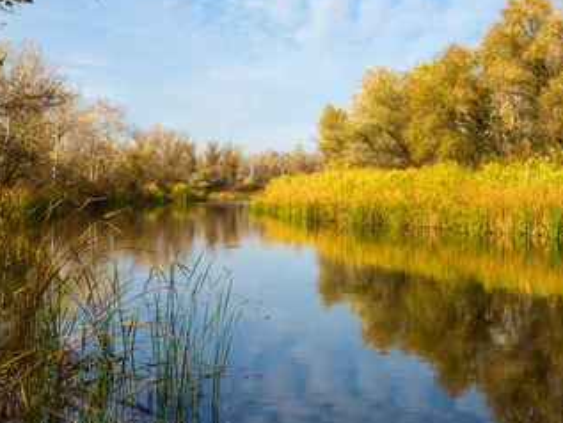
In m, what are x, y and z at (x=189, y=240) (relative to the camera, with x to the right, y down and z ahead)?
(-2.87, 0.89, 21.29)

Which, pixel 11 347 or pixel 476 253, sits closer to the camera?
pixel 11 347

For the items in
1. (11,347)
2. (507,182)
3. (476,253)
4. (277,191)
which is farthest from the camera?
(277,191)

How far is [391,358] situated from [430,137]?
2924 centimetres

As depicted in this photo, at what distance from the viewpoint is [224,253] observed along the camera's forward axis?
731 inches

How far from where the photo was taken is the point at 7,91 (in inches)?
979

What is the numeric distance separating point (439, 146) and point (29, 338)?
32.8 m

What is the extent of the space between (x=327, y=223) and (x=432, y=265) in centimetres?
1427

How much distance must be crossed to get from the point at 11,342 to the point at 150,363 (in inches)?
64.7

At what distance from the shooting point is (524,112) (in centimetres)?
3022

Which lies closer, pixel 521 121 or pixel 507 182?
pixel 507 182

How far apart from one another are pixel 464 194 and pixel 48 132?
21131 millimetres

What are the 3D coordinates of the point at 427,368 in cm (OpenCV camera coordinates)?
(152, 162, 674)

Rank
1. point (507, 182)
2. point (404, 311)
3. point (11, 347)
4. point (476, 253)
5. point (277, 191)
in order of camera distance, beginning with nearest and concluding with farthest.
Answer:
point (11, 347) → point (404, 311) → point (476, 253) → point (507, 182) → point (277, 191)

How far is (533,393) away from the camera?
574cm

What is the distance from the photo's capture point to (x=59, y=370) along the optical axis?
16.1 feet

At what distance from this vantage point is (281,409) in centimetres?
569

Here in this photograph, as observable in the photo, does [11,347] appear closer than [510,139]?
Yes

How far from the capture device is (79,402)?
506cm

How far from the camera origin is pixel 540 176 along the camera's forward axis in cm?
2033

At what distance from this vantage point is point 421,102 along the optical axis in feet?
114

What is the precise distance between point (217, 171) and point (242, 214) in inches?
1381

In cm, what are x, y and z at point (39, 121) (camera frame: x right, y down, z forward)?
(-1022, -391, 2887)
